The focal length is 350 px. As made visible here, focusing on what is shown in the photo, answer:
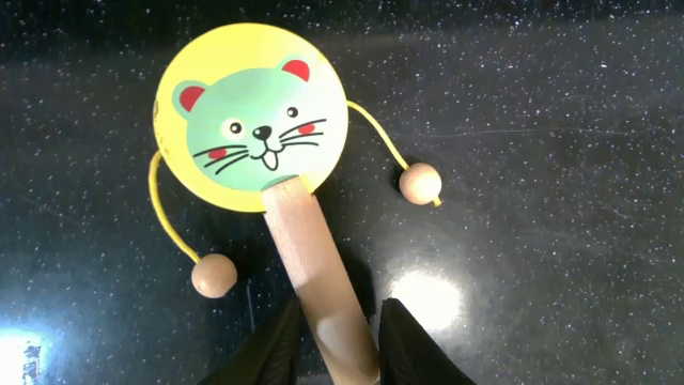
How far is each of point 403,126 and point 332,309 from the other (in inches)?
2.42

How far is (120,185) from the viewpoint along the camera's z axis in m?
0.106

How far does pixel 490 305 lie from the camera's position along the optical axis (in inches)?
4.65

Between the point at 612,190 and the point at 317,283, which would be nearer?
the point at 317,283

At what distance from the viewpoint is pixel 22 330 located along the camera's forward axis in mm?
104

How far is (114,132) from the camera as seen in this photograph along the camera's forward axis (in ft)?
0.347

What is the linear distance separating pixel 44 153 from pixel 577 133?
0.172 meters

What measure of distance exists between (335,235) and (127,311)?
6.8 cm

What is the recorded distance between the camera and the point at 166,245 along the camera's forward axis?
0.355ft

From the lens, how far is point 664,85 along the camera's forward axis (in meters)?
0.123

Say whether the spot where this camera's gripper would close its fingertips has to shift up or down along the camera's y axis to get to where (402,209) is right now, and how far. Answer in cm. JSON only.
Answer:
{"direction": "up", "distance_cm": 2.6}

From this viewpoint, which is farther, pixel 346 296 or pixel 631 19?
pixel 631 19

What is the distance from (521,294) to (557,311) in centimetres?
1.5

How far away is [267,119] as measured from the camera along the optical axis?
0.274ft

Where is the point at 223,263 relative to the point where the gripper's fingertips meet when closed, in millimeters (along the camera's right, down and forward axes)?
(-35, -10, 5)

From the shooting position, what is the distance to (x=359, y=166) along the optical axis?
113 mm

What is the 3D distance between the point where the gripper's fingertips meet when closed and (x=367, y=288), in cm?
1.7

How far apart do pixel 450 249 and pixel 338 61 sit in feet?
0.235

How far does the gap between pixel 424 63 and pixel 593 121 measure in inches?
2.49

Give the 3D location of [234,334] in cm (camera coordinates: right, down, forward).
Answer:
(-3.3, 4.4, 11.1)

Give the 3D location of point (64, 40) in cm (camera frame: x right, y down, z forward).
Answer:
(-8.2, -4.6, 10.3)

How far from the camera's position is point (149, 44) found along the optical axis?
0.348 ft

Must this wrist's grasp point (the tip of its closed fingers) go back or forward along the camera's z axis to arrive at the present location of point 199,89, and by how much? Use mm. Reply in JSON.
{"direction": "back", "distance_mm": 20}

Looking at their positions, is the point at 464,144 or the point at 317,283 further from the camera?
the point at 464,144

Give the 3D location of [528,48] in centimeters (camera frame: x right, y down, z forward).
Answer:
(6.4, -5.0, 11.9)
